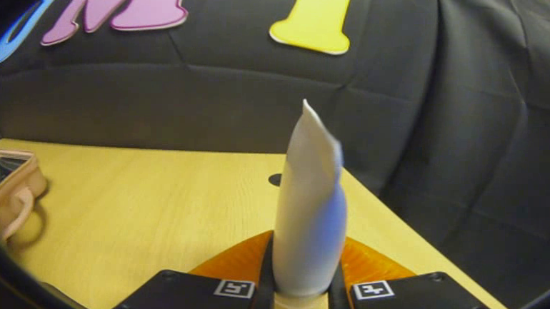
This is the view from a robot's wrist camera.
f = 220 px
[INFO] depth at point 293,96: 46 cm
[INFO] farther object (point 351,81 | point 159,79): point 351,81
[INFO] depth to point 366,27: 38 cm
